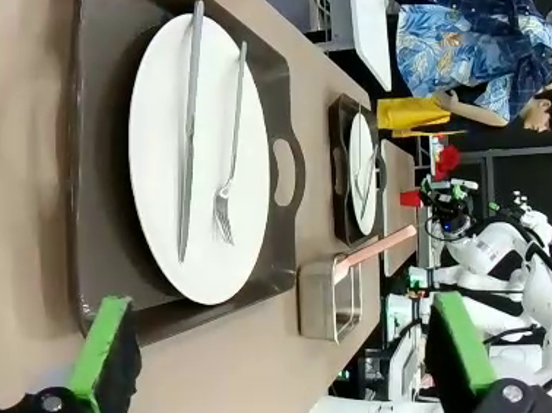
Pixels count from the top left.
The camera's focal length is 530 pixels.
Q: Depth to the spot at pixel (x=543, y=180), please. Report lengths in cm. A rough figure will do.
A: 425
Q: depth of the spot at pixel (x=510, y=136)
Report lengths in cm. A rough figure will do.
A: 435
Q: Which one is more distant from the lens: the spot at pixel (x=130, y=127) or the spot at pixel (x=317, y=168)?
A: spot at pixel (x=317, y=168)
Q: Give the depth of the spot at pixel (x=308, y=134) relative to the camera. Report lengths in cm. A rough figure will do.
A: 81
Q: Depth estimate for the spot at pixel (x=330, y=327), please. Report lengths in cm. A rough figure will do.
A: 72
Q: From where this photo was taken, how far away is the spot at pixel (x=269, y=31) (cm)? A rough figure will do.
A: 67
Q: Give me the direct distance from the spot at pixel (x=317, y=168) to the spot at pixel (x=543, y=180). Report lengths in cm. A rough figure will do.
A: 410
